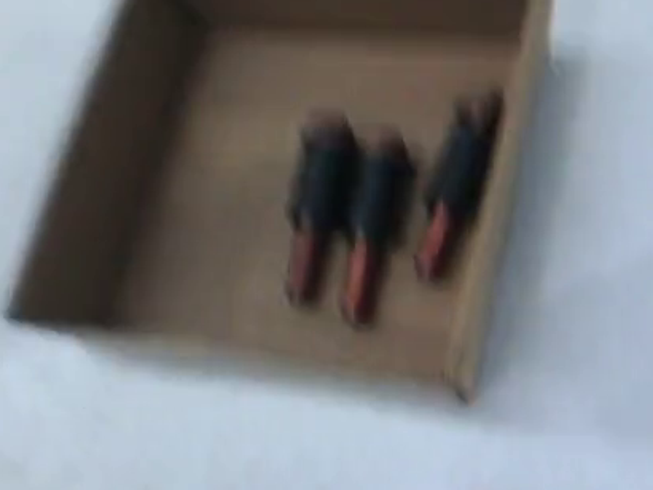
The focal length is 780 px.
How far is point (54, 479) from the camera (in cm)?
31.4
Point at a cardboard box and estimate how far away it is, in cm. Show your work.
Location: (166, 236)
Edges: (83, 109), (509, 197)
Size in the image = sqrt((509 - 83)^2 + (197 - 109)^2) = 435 px
Actual size: about 17.9 cm
Distance from the camera = focal length * actual size / size in the image = 780 * 17.9 / 435 = 32.1 cm
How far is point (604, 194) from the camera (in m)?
0.30
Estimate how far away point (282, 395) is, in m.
0.30
